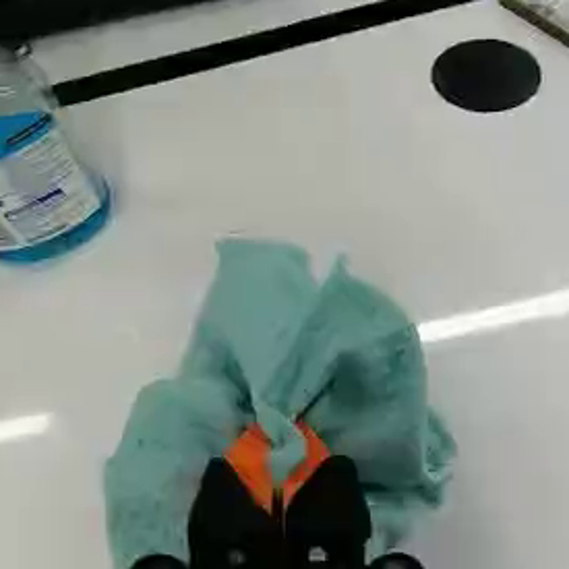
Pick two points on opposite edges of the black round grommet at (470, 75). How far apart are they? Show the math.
Physical size ≈ 9.1 cm
Opposite edges: (431, 75), (541, 75)
Apparent size = 541 − 431 = 110 px
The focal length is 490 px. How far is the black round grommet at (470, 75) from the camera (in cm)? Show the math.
Depth = focal length × physical size / apparent size = 490 × 9.1 / 110 = 40.5 cm
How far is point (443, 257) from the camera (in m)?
0.36
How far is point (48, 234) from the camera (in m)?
0.37
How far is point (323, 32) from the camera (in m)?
0.48
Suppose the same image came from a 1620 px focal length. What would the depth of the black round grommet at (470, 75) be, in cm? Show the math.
Depth = focal length × physical size / apparent size = 1620 × 9.1 / 110 = 134.0 cm
